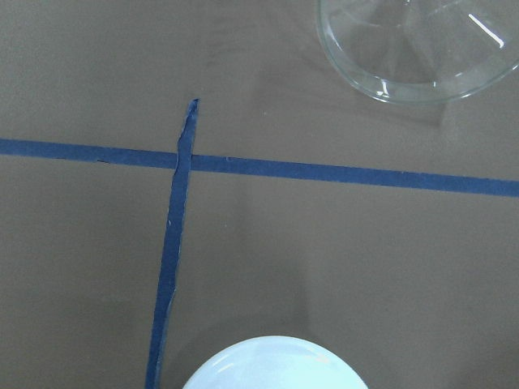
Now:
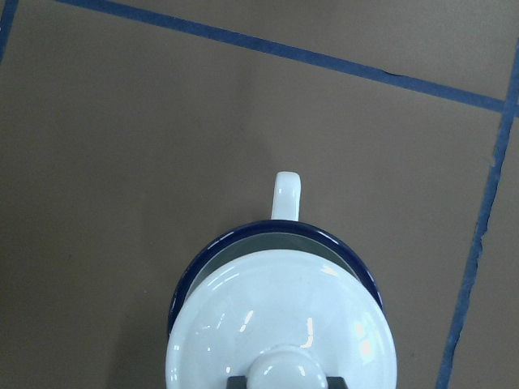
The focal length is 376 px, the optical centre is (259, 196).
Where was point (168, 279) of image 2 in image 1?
out of view
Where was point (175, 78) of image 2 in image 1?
[426, 253]
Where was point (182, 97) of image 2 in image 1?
[442, 279]
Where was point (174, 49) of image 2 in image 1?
[414, 213]
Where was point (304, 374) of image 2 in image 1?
out of view
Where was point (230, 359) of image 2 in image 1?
out of view
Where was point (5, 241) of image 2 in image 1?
out of view
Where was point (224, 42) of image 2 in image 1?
[476, 194]
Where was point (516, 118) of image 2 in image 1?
out of view
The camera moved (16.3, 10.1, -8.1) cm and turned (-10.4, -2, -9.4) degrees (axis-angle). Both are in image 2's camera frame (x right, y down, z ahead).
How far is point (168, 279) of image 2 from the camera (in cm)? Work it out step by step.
Match in image 1: out of view, so can't triangulate
Depth: about 28.9 cm
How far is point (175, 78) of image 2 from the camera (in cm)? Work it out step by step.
Match in image 1: (426, 253)
Lens distortion: small
With the camera's turn undone = (426, 253) rotated by (10.4, 2, 9.4) degrees = (433, 212)
Shift in x = 433 - 175 = 258 px
Pixels from centre = 433 - 259 = 174 px
Depth = (focal length * move right - pixels from centre * move ahead) / shift = (376 * 16.3 - 174 * (-8.1)) / 258 = (6128.8 - (-1409.4)) / 258 = 7538.2 / 258 = 29.2 cm
